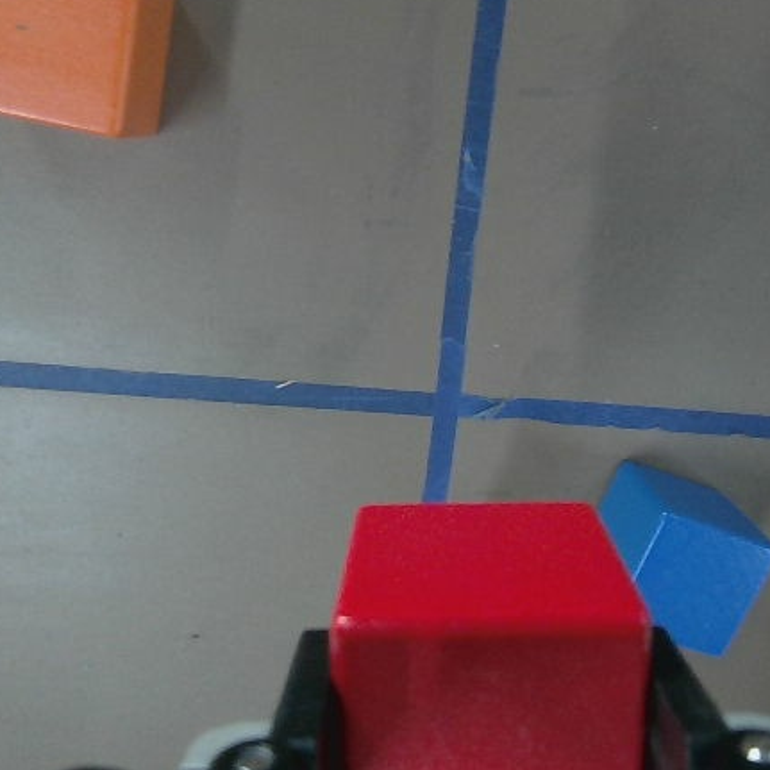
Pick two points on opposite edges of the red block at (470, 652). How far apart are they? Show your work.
Actual span ≈ 4.9 cm
Opposite edges: (331, 652), (647, 652)
Span in pixels = 647 − 331 = 316 px
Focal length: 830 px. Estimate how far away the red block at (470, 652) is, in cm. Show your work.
Depth = focal length × actual span ÷ span in pixels = 830 × 4.9 ÷ 316 = 12.9 cm
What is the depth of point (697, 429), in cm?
34.0
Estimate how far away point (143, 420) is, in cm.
32.0
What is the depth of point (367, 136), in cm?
29.7
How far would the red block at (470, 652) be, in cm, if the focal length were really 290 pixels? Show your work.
Depth = focal length × actual span ÷ span in pixels = 290 × 4.9 ÷ 316 = 4.5 cm
